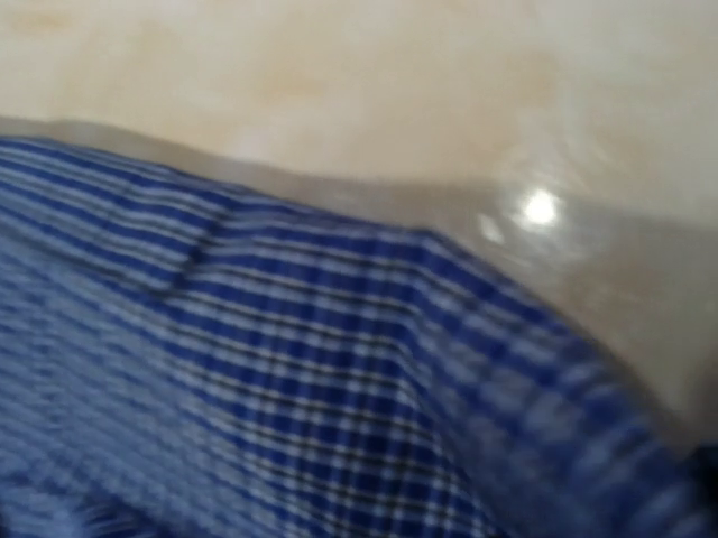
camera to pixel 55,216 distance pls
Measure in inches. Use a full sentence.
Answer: Pixel 55,216 sits 6.0 in from the camera.
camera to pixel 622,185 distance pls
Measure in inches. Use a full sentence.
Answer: Pixel 622,185 sits 4.0 in from the camera.
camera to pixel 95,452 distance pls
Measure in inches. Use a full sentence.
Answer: Pixel 95,452 sits 5.7 in from the camera.
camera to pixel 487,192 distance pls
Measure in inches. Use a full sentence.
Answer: Pixel 487,192 sits 4.6 in from the camera.
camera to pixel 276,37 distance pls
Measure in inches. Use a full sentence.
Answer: Pixel 276,37 sits 5.8 in from the camera.
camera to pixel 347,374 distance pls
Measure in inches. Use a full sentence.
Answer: Pixel 347,374 sits 4.3 in from the camera.
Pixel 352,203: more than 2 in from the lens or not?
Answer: yes
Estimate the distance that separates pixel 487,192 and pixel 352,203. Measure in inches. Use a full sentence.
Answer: Measured in 3D, the distance from pixel 487,192 to pixel 352,203 is 1.2 in.
